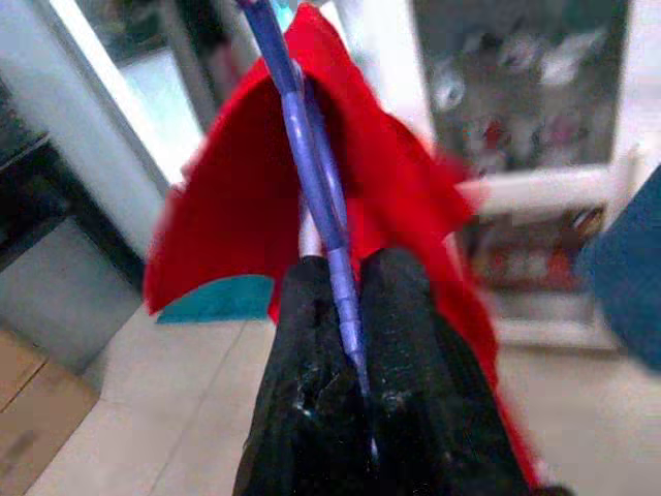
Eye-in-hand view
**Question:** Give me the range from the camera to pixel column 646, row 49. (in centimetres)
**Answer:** 47.3 cm

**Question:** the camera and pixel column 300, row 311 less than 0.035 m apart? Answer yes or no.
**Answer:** no

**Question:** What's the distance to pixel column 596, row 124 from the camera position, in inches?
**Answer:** 22.2 in

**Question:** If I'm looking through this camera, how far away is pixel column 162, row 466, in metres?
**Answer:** 0.966 m

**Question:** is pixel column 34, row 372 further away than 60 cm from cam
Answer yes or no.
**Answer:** yes

